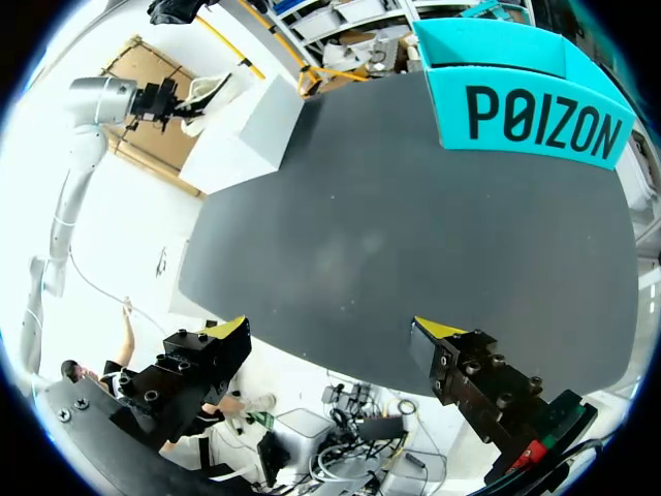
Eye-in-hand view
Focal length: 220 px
### Is the point at 315,177 at a shallower depth than the point at 445,184?
(1) Yes (2) No
2

### Is the point at 420,384 at a shallower depth than the point at 224,205?
(1) Yes (2) No
1

### Is the point at 249,289 at a shallower depth than the point at 444,75?
(1) Yes (2) No
2

### What's the z-distance of the point at 440,258 from the camera?
(1) 0.265 m (2) 0.094 m (3) 0.158 m
1

